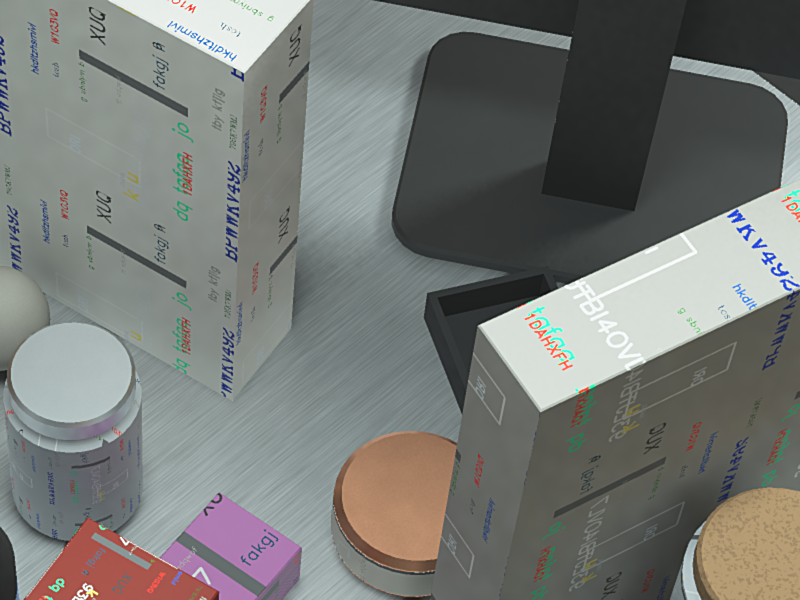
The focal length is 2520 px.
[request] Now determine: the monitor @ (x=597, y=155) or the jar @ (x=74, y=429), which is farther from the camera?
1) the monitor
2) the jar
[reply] 1
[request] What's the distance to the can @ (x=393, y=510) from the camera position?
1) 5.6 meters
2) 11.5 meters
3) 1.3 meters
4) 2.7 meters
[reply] 3
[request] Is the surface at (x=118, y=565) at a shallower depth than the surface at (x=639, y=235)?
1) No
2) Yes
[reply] 2
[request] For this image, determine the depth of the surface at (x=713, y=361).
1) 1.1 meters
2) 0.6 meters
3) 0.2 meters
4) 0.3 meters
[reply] 1
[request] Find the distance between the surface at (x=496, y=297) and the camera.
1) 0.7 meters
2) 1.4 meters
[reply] 2
